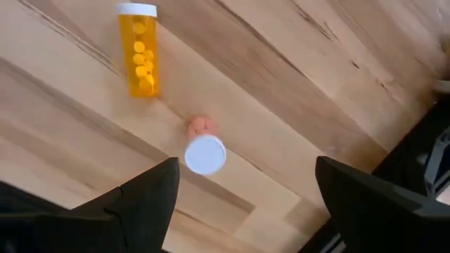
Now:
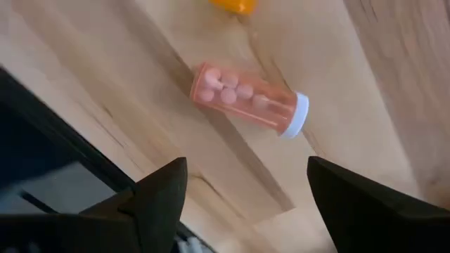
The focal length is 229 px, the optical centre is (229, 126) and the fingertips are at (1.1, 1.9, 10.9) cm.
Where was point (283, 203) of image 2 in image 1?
[245, 207]
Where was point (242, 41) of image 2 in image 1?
[164, 109]
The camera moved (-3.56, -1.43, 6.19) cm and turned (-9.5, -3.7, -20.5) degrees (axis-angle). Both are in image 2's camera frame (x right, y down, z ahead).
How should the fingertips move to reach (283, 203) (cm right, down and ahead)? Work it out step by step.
In image 1: (245, 207)
Lens distortion: small
Corrected for the turn = (245, 207) rotated by (9.5, 3.7, 20.5) degrees = (237, 170)
Parallax in x = 237 − 283 = -46 px
Pixels from centre = 237 − 229 = 8 px
Depth = (focal length × move right − pixels from centre × move ahead) ÷ parallax = (229 × (-3.56) − 8 × 6.19) ÷ (-46) = (-815.24 − 49.52) ÷ (-46) = -864.76 ÷ (-46) = 18.8 cm
Right of the camera = (x − centre x) × depth ÷ focal length = (283 − 229) × 18.8 ÷ 229 = 4.4 cm
Down from the camera = (y − centre y) × depth ÷ focal length = (203 − 126) × 18.8 ÷ 229 = 6.3 cm
From the fingertips = (right, down, depth) − fingertips = (4.4, 6.3, 18.8) − (1.1, 1.9, 10.9) = (3.3, 4.4, 7.9) cm
Between the fingers? no
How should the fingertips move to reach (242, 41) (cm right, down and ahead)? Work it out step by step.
In image 1: (164, 109)
Lens distortion: small
Corrected for the turn = (164, 109) rotated by (9.5, 3.7, 20.5) degrees = (195, 52)
Parallax in x = 195 − 242 = -47 px
Pixels from centre = 195 − 229 = -34 px
Depth = (focal length × move right − pixels from centre × move ahead) ÷ parallax = (229 × (-3.56) − (-34) × 6.19) ÷ (-47) = (-815.24 − (-210.46)) ÷ (-47) = -604.78 ÷ (-47) = 12.9 cm
Right of the camera = (x − centre x) × depth ÷ focal length = (242 − 229) × 12.9 ÷ 229 = 0.7 cm
Down from the camera = (y − centre y) × depth ÷ focal length = (41 − 126) × 12.9 ÷ 229 = -4.8 cm
From the fingertips = (right, down, depth) − fingertips = (0.7, -4.8, 12.9) − (1.1, 1.9, 10.9) = (-0.4, -6.7, 2.0) cm
Between the fingers? no
